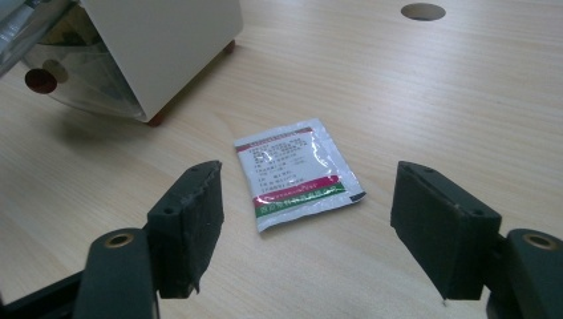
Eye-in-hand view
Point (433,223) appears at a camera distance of 7.7 centimeters.
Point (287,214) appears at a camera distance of 17.4 centimeters.
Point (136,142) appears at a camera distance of 23.3 centimeters.
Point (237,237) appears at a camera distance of 17.2 centimeters.
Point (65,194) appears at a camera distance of 20.4 centimeters.
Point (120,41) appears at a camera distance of 18.0 centimeters.
